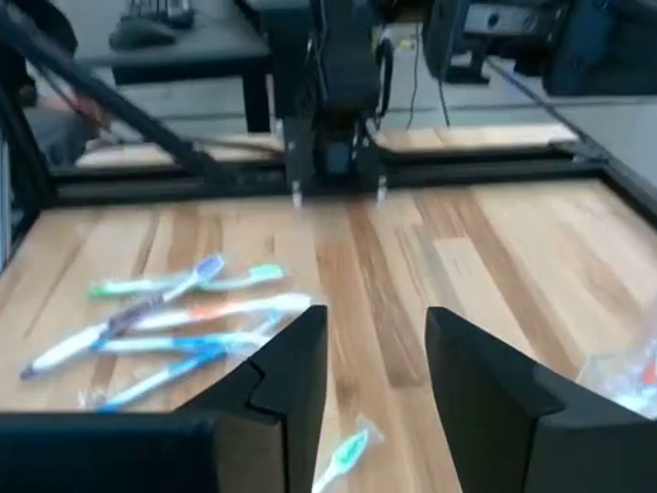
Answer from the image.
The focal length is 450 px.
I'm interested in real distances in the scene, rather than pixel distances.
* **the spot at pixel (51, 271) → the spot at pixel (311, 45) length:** 36.1 centimetres
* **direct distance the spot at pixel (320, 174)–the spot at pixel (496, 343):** 49.6 centimetres
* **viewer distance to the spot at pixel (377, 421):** 32.9 centimetres
